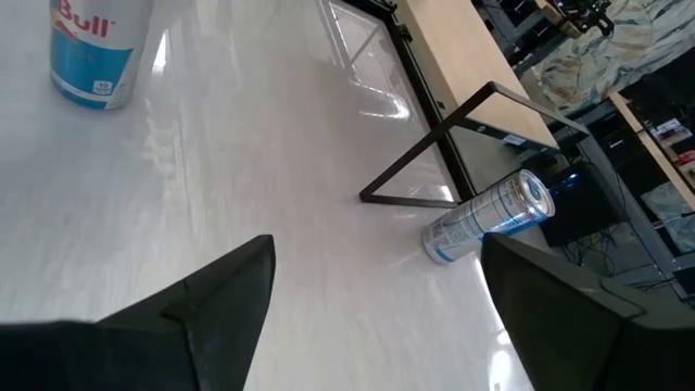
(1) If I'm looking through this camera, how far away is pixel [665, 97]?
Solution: 241.8 centimeters
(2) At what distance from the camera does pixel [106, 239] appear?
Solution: 22.6 centimeters
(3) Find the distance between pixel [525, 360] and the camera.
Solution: 8.7 centimeters
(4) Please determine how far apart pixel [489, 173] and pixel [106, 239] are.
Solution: 50.4 centimeters
